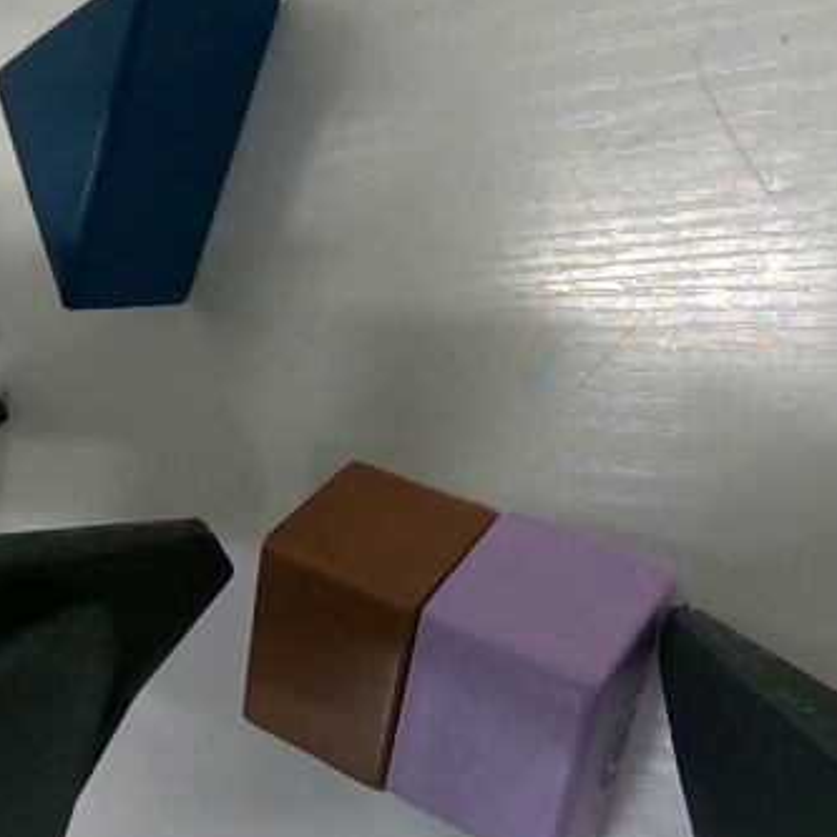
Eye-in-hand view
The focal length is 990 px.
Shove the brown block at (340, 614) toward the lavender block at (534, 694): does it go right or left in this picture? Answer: right
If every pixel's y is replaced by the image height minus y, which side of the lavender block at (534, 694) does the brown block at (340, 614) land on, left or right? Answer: left
